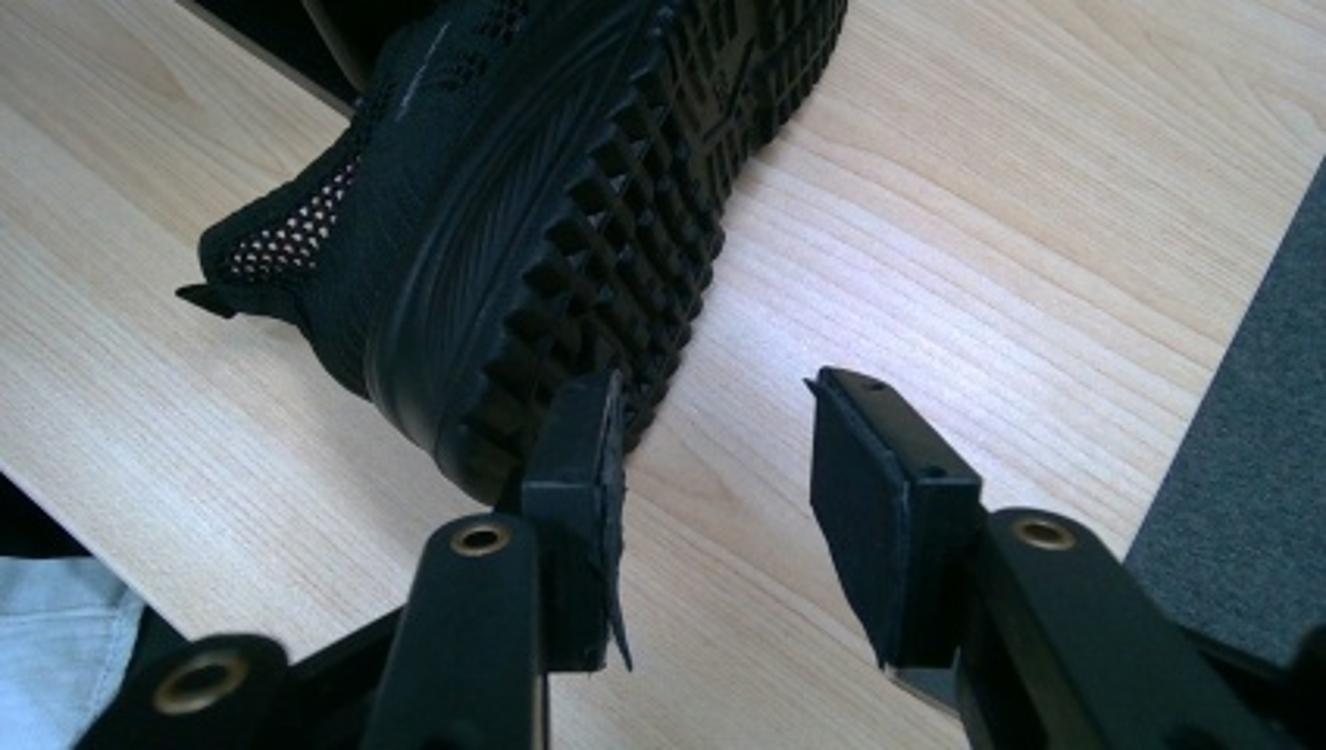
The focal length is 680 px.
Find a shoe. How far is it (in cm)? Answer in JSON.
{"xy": [480, 254], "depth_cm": 13.1}
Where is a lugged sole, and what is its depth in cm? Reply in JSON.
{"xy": [602, 307], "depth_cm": 15.2}
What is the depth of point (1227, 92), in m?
0.245
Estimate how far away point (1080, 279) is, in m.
0.222
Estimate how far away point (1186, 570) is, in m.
0.840
